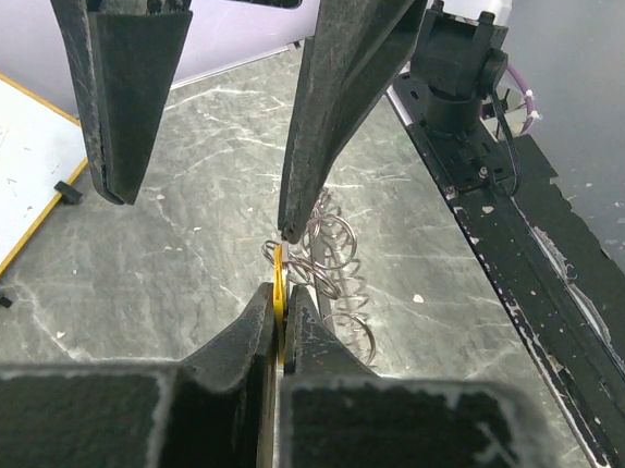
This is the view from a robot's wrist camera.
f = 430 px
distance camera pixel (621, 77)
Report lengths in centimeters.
52.7
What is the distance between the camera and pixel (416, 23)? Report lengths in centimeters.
13.2
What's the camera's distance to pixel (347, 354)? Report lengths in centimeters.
8.7
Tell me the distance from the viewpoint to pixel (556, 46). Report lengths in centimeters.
56.8
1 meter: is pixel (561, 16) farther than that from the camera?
Nope
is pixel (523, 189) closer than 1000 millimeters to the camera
Yep
